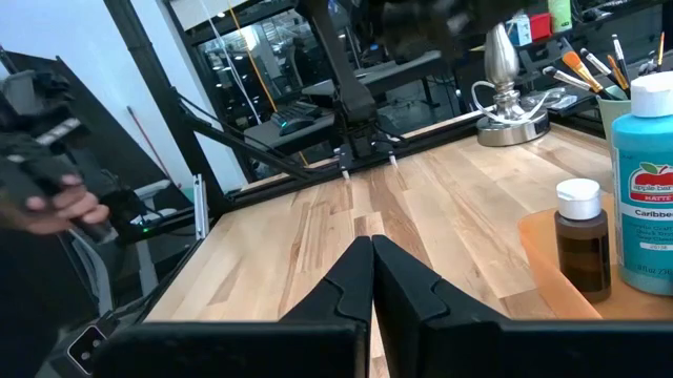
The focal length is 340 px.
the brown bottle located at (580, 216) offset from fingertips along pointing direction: 128 mm
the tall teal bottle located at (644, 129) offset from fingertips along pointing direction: 122 mm
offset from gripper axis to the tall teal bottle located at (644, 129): 182 mm right, then 15 mm up
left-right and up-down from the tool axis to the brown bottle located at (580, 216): 162 mm right, then 50 mm down
